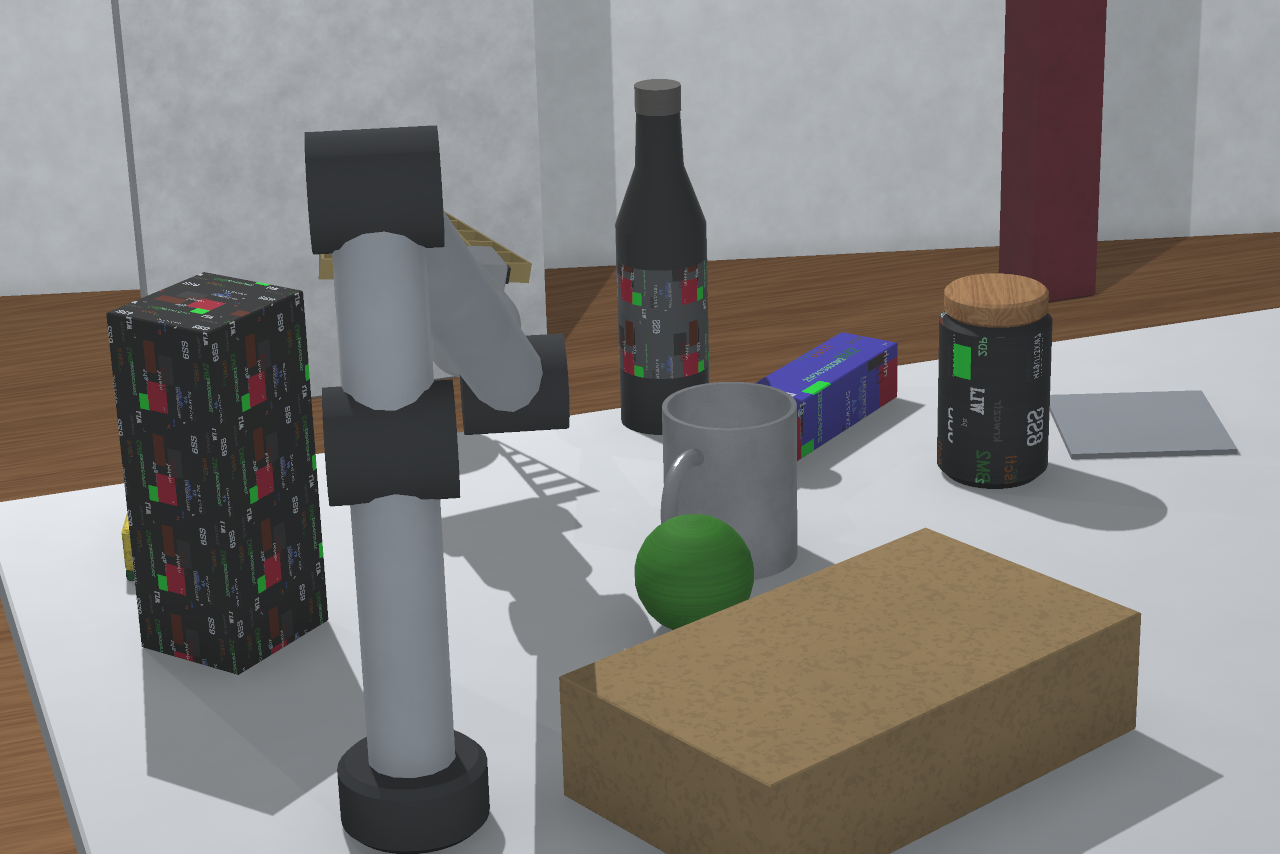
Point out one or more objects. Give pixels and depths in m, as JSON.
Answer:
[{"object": "ball", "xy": [692, 570], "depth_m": 1.419}, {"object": "tile", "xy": [1139, 425], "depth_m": 1.722}]

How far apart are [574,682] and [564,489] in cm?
40.5

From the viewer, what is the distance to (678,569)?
1420 mm

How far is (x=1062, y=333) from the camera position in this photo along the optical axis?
154.05 inches

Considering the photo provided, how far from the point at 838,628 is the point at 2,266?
3.116 meters

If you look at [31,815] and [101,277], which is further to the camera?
[101,277]

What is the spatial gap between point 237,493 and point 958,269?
292.2cm

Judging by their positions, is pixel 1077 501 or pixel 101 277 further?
pixel 101 277

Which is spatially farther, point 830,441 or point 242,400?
point 830,441

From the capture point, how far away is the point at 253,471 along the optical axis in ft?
4.605

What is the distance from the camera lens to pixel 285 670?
4.687ft

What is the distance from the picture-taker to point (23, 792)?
2.692 meters

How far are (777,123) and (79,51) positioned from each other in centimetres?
110.9

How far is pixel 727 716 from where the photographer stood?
1224mm

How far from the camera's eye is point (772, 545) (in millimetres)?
1520

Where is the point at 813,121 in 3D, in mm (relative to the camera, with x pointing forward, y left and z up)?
(4216, -280, 493)

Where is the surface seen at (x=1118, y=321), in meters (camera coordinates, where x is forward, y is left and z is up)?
(3.956, -0.725, 0.160)

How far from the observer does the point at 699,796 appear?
120.5cm
